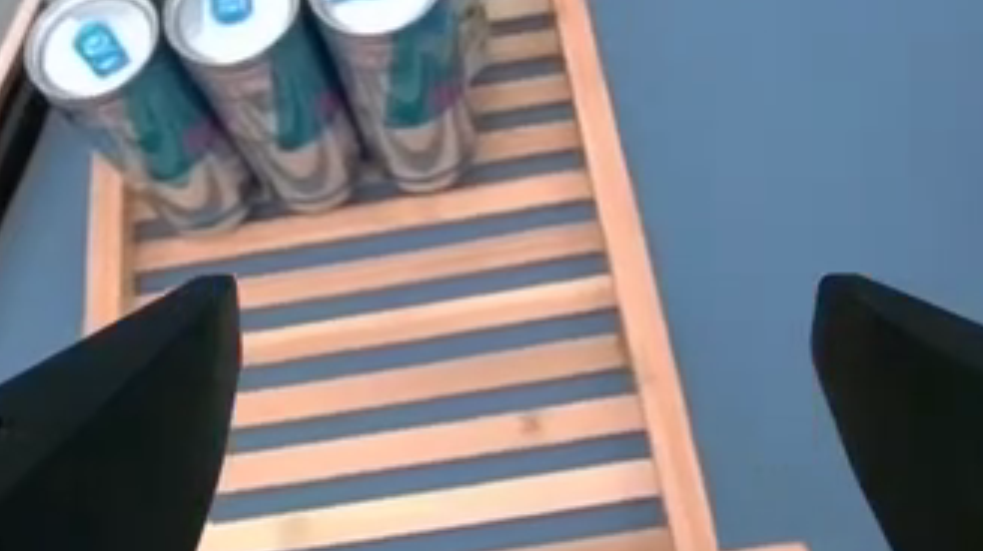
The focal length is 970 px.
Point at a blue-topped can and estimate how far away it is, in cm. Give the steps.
Position in the image: (244, 46)
Edge pixels: (219, 114), (320, 50)
Apparent span = sqrt((320 - 219)^2 + (114 - 50)^2) = 120 px
True span: about 4.7 cm
Depth = focal length * true span / apparent span = 970 * 4.7 / 120 = 38.0 cm
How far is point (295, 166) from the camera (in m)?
0.42
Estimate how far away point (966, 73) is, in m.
0.46
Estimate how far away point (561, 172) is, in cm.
46.3
